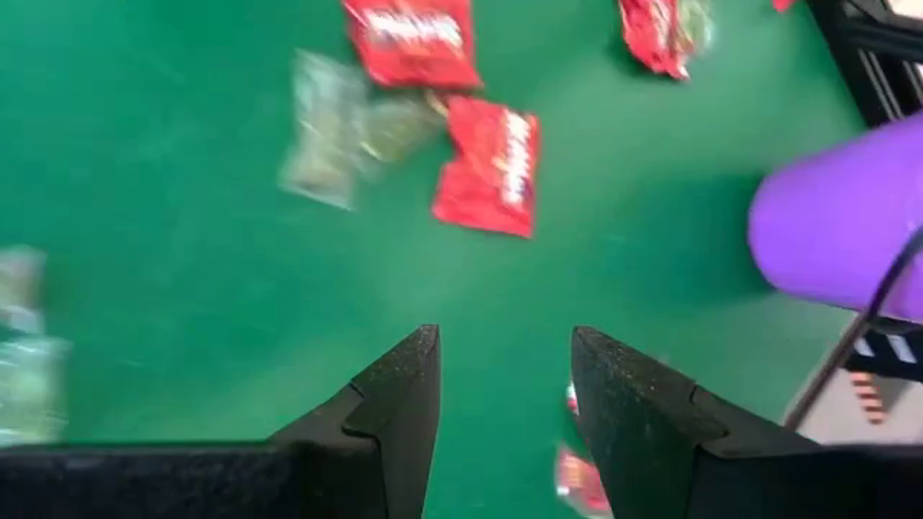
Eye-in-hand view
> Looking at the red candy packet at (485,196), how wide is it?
roughly 5.5 cm
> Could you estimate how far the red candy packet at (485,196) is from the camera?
roughly 29.2 cm
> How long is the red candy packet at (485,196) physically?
roughly 7.8 cm
